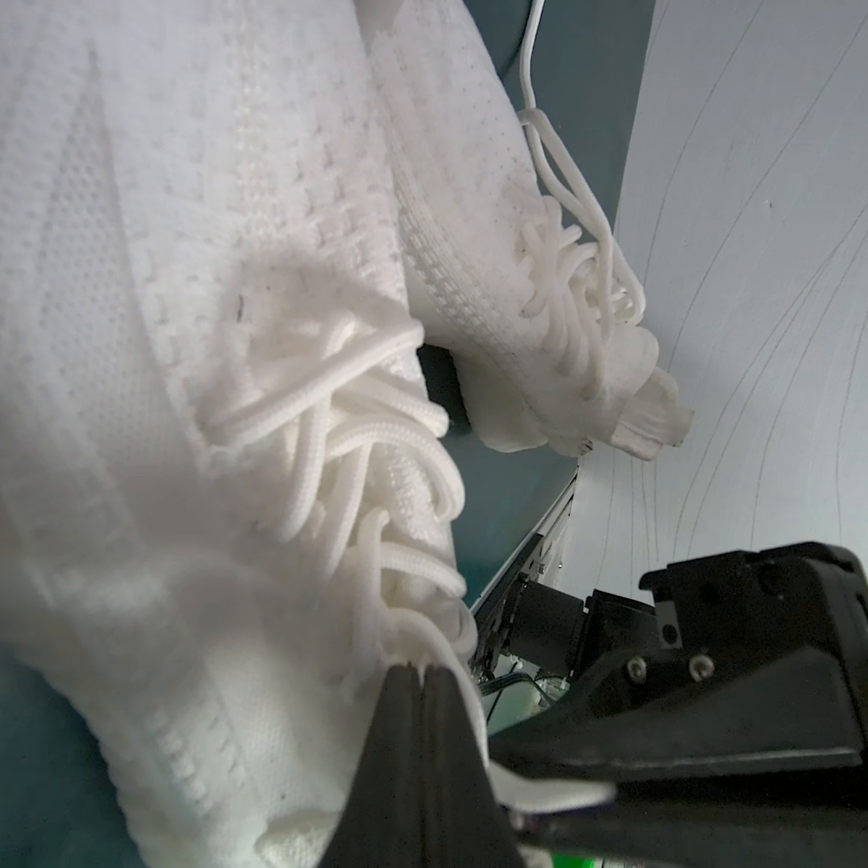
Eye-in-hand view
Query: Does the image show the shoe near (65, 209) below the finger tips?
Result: no
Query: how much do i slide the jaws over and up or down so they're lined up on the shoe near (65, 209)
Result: left by 1.7 inches / up by 3.3 inches
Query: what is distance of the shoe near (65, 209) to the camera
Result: about 2.3 inches
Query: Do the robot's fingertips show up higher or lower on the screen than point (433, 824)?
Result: higher
